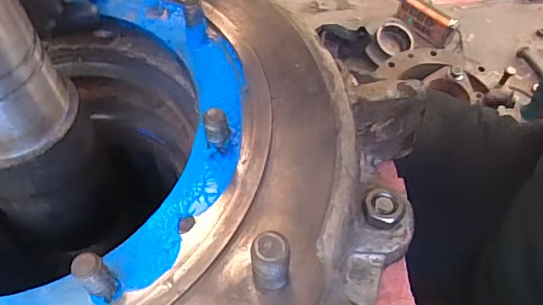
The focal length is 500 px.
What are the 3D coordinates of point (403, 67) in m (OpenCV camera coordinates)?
(0.228, -0.147, 0.867)

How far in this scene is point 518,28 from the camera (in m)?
1.320

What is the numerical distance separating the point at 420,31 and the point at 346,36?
200 millimetres

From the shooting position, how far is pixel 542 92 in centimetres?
101.4

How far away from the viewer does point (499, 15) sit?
1.354 m

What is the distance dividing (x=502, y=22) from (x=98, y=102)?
123.4 centimetres

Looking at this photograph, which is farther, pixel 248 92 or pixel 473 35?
pixel 473 35

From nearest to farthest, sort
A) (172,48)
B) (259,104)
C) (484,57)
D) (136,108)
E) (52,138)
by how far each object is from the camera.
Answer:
(52,138), (259,104), (172,48), (136,108), (484,57)

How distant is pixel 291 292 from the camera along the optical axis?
216mm

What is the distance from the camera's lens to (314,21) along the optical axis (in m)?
1.299

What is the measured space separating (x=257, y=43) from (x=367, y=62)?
0.941m

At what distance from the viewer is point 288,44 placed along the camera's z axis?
31.0cm

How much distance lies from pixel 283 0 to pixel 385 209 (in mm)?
1124

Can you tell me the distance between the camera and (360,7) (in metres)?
1.377

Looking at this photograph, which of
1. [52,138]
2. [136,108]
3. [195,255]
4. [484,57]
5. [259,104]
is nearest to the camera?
[195,255]

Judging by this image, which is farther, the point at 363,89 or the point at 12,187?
the point at 363,89

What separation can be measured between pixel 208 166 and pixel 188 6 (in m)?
0.097

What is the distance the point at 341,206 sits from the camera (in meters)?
0.243

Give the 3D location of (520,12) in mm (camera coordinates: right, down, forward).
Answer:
(676, -379, 1364)

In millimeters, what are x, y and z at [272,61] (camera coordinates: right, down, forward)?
(0, -54, 299)

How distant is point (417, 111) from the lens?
0.323 m

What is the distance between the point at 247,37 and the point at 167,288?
165 millimetres

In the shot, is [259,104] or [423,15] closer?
[259,104]
